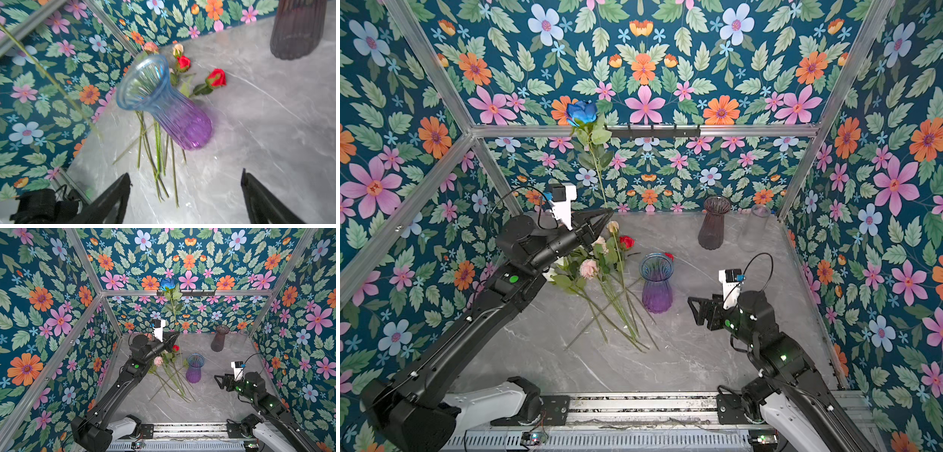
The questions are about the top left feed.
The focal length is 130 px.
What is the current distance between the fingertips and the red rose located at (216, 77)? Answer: 31.0 centimeters
